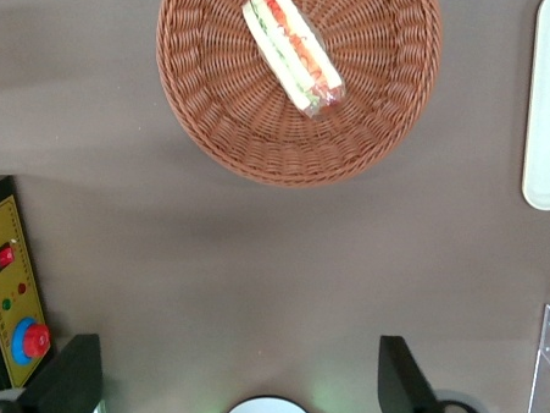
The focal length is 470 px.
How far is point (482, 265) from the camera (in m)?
0.63
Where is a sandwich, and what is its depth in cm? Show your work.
Pixel: (293, 48)
Edges: (268, 63), (315, 34)
Size in pixels = √((315 - 268)² + (63 - 34)²) = 55 px
Real size ≈ 5.1 cm
Distance from the camera = focal length × real size / size in pixels = 470 × 5.1 / 55 = 43.6 cm
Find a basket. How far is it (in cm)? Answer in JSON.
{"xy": [373, 99], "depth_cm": 54.5}
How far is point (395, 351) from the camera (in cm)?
13.3
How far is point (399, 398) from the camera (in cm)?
12.1
